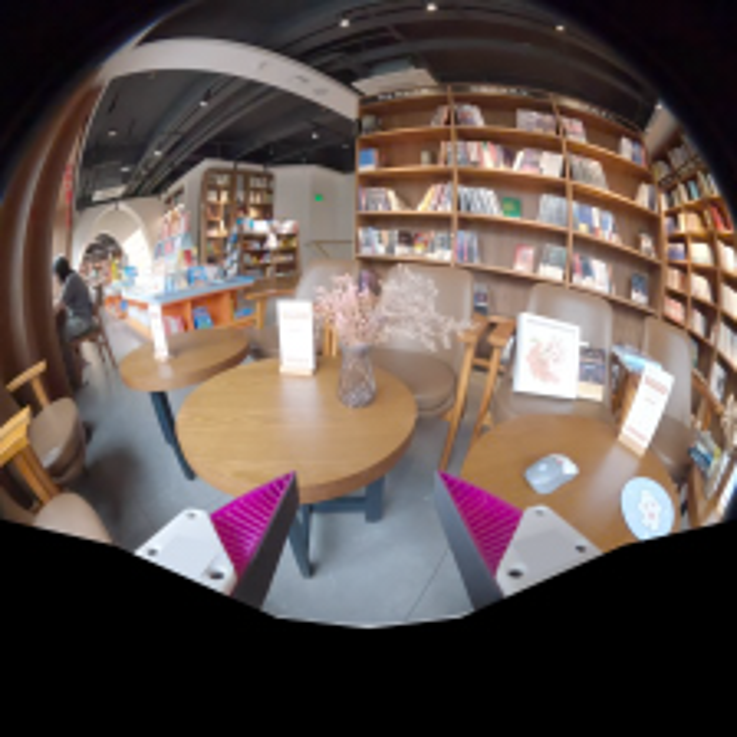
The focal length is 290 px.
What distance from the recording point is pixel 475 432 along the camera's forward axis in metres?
1.07

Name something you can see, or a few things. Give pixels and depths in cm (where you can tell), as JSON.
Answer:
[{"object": "round wooden table", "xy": [291, 429], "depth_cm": 58.5}, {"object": "wooden desk", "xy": [593, 439], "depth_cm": 52.6}, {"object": "white sign", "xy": [297, 333], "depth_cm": 80.9}, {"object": "framed sign", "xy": [547, 356], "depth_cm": 93.7}, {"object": "person", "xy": [74, 314]}, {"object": "white disc", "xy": [649, 508]}]

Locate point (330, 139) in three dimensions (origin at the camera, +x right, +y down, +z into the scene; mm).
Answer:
(-605, -3623, 3474)

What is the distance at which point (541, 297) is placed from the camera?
1.08 meters

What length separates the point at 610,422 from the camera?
730mm

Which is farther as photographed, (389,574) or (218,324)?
(218,324)

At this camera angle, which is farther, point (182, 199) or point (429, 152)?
point (182, 199)

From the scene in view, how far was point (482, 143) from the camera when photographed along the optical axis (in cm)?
146.6

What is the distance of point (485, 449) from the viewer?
0.54 m

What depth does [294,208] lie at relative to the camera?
5253 millimetres

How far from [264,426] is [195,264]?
264.6 centimetres

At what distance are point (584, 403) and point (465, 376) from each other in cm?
50.1

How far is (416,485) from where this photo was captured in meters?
1.16

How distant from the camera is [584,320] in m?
0.97

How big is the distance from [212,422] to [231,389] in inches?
6.44

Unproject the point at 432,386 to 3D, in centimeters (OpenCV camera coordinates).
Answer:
(22.8, 6.8, 100.8)

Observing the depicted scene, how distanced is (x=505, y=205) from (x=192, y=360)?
2244mm

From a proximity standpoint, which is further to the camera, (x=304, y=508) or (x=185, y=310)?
(x=185, y=310)
